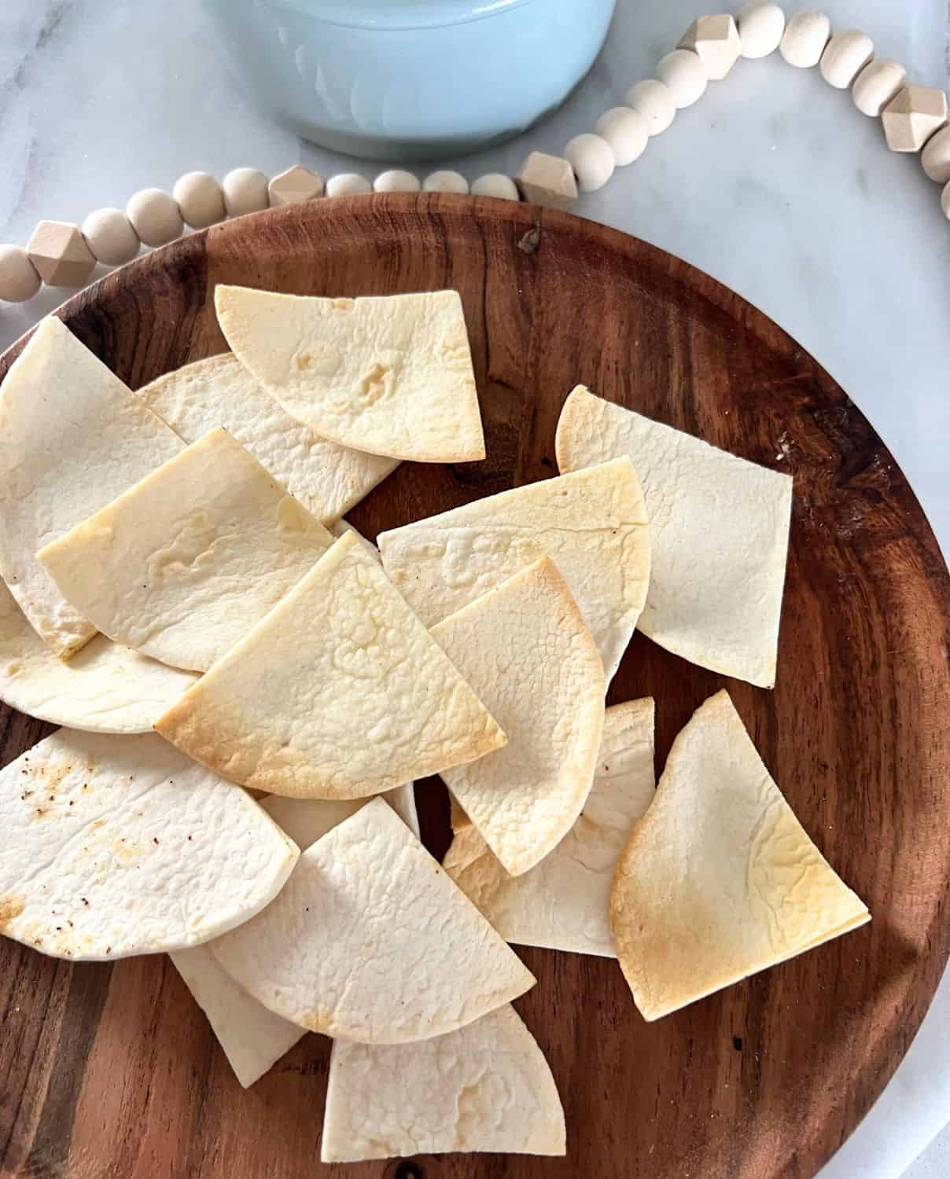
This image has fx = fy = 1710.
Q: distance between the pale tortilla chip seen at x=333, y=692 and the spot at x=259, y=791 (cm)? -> ~3.8 cm
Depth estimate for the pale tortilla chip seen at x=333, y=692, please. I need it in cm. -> ~50.1 cm
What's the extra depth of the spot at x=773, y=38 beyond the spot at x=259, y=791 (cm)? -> ~11.0 cm
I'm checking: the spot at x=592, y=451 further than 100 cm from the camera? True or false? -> False
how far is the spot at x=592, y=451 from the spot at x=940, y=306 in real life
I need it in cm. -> ~16.1 cm
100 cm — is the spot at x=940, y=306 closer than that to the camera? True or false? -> True
